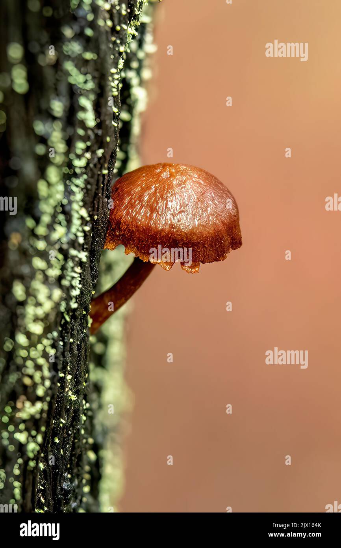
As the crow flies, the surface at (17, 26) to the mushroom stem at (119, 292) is 1.2 inches.
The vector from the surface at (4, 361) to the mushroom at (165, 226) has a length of 0.8 inches.
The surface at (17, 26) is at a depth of 1.7 inches.
